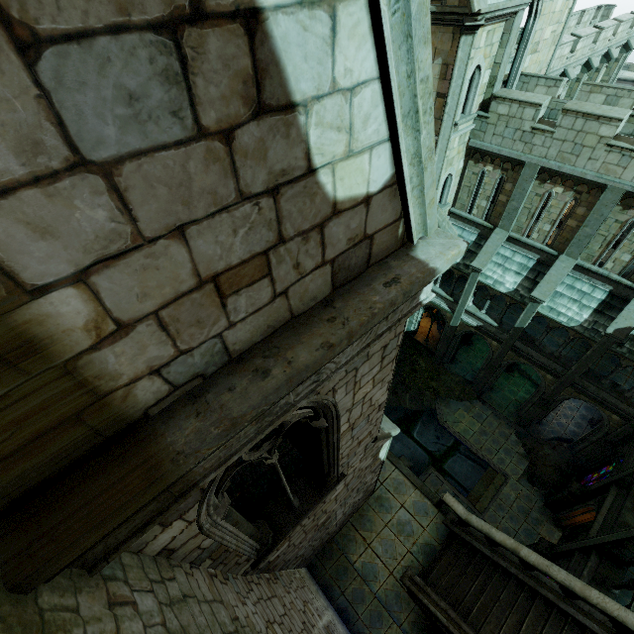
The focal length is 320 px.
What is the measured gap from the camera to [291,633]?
599cm

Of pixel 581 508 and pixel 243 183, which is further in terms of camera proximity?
pixel 581 508

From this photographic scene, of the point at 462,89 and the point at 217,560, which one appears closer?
the point at 217,560

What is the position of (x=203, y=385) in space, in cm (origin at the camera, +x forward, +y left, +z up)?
(205, 73, -44)

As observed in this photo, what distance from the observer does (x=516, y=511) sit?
17641 millimetres

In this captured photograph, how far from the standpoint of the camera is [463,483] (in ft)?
62.1

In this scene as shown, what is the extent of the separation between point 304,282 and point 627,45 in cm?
3509

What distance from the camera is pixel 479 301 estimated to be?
2088 centimetres

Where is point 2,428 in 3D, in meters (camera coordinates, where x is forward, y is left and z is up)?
(1.37, 1.36, -0.48)

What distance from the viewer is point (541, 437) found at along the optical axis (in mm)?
20000

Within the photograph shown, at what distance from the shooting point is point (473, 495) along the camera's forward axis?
725 inches

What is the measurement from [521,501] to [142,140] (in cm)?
2354

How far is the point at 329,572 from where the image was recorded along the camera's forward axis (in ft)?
37.3

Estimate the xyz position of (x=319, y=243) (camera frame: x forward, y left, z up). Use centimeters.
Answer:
(209, -2, 49)

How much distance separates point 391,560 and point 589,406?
18463mm

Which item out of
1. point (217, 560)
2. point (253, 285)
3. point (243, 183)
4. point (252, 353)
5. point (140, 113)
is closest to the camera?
point (140, 113)

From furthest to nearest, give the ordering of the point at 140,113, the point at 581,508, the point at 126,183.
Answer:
the point at 581,508, the point at 126,183, the point at 140,113

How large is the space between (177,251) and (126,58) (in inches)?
27.1

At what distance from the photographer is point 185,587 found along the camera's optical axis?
3.19 metres

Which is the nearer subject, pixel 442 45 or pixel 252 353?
pixel 252 353

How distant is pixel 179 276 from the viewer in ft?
5.05

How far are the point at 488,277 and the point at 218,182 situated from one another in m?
18.7

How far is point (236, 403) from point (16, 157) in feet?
4.87
